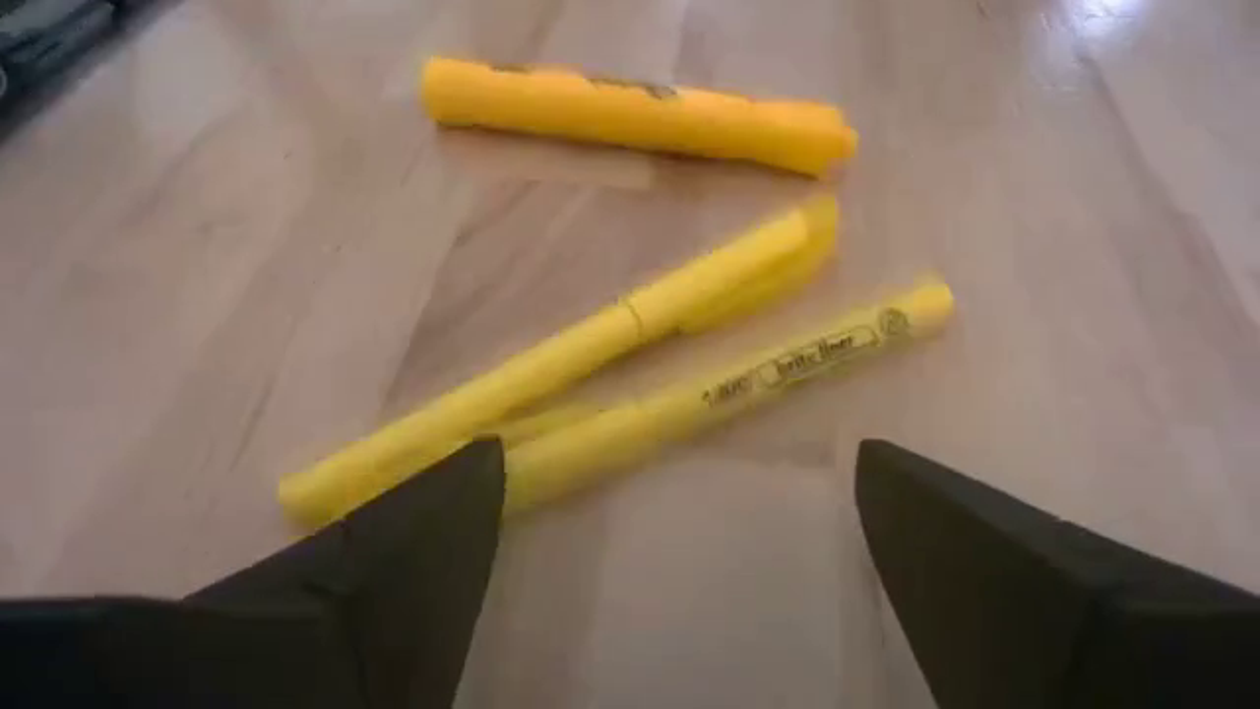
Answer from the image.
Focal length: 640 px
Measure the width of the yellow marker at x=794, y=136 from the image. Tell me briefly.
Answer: Roughly 1.5 cm.
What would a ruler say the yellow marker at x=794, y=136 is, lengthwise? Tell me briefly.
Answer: Estimated 11.2 cm.
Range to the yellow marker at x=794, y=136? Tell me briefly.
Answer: 15.6 cm, roughly.
